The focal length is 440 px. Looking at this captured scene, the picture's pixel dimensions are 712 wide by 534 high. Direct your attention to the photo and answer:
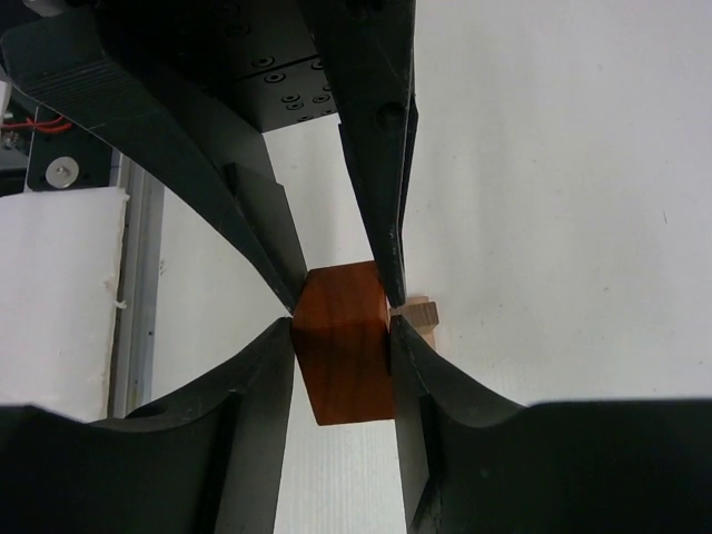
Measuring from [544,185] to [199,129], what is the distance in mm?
325

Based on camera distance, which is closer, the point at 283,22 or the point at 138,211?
the point at 283,22

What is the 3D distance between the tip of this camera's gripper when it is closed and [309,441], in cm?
21.0

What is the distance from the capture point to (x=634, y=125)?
380mm

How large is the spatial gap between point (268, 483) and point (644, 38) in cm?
49.0

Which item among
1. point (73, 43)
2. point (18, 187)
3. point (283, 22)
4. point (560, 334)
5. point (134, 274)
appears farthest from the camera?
point (18, 187)

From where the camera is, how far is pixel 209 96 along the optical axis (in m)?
0.130

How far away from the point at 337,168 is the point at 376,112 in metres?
0.276

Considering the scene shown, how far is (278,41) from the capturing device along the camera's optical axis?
4.47 inches

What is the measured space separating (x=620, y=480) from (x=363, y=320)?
10.7 centimetres

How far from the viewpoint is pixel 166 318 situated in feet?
1.168

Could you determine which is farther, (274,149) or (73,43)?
(274,149)

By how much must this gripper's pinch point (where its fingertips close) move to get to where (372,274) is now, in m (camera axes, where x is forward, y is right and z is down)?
(0.013, 0.010, -0.018)

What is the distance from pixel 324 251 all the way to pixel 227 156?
0.771 feet

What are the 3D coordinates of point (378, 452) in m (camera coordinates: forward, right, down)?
(0.322, 0.015, 0.134)

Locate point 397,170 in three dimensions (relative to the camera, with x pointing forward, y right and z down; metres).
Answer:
(0.125, 0.011, -0.028)

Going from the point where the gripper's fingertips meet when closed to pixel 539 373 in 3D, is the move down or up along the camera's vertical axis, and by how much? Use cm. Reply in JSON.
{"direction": "down", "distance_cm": 5.9}

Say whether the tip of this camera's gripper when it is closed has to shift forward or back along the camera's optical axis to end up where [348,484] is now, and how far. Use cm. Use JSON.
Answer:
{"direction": "forward", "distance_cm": 16.9}

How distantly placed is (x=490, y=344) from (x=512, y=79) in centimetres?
24.0

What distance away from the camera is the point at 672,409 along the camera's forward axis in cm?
3.4

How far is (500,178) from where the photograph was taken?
373 millimetres

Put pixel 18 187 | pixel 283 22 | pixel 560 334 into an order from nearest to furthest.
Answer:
pixel 283 22
pixel 560 334
pixel 18 187

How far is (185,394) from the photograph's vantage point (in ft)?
0.276

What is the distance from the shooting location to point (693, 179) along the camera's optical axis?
1.196ft

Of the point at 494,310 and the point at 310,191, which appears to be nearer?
the point at 494,310

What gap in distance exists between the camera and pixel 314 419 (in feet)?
1.084

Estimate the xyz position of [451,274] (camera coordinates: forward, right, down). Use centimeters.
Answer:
(35.4, 7.5, 0.3)
